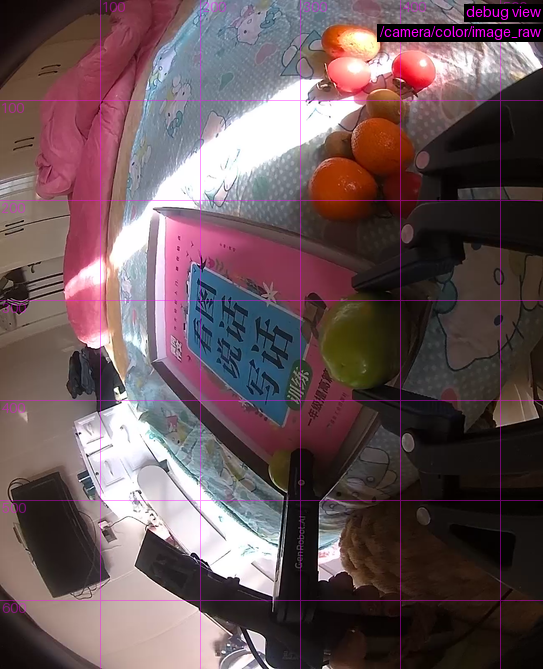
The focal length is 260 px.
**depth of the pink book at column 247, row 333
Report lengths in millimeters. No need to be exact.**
~232 millimeters

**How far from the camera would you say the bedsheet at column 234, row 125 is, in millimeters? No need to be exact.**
~185 millimeters

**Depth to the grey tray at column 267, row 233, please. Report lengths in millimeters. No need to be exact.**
~178 millimeters

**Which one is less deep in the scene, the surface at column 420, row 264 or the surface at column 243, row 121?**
The surface at column 420, row 264

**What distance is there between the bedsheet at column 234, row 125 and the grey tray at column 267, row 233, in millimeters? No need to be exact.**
~140 millimeters

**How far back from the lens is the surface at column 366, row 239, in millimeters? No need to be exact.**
~153 millimeters

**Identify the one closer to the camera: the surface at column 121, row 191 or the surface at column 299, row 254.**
The surface at column 299, row 254

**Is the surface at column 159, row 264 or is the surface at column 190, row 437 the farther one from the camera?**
The surface at column 190, row 437

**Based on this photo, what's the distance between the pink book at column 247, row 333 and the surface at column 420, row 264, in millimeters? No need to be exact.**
~182 millimeters

